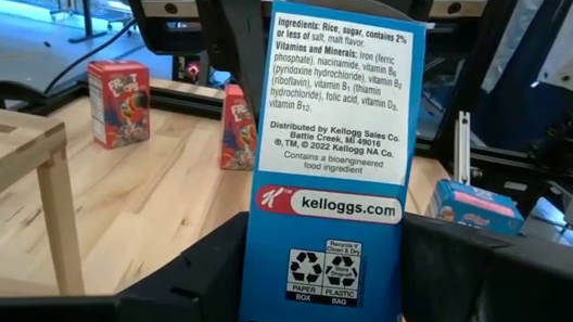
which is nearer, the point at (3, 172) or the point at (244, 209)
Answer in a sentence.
In the depth comparison of the point at (3, 172) and the point at (244, 209), the closer one is the point at (3, 172).
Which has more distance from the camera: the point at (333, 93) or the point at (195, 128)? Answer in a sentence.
Comparing how far the point at (195, 128) and the point at (333, 93) are from the camera, the farther is the point at (195, 128).
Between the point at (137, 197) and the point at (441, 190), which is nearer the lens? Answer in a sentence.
Measured from the camera, the closer of the point at (441, 190) and the point at (137, 197) is the point at (441, 190).
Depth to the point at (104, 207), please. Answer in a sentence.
The estimated depth of the point at (104, 207) from the camera is 0.417 m.
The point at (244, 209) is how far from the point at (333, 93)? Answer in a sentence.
The point at (333, 93) and the point at (244, 209) sit about 0.393 m from each other.
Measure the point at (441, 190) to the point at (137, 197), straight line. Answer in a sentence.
Measured in 3D, the distance from the point at (441, 190) to the point at (137, 197) is 0.360 m.
